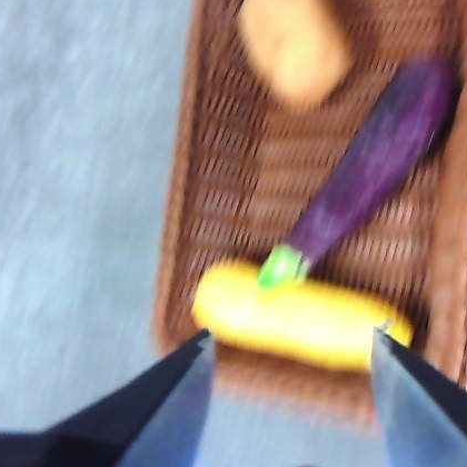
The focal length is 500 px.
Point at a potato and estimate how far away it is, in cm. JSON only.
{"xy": [296, 45], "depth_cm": 28.4}
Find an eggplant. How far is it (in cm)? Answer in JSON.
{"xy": [411, 109], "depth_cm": 27.3}
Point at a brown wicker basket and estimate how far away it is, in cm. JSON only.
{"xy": [251, 161], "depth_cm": 34.8}
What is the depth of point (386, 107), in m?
0.278
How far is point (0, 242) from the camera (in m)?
0.467
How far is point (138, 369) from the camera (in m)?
0.390
